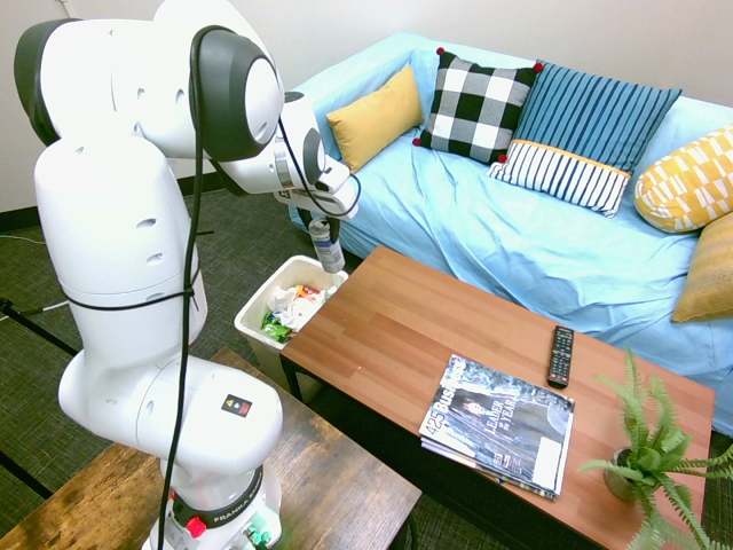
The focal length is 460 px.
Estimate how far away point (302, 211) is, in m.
1.008
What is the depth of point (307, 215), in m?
1.015
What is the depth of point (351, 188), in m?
0.910
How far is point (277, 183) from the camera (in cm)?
77.8
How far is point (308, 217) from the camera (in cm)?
102.0
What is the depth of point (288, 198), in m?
0.989
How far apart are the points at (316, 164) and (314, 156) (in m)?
0.014
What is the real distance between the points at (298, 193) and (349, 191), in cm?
12.2
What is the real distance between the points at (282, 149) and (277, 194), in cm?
25.1
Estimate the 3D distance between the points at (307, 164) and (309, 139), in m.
0.045
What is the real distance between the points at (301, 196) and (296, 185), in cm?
17.6
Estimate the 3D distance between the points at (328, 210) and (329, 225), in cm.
5.5
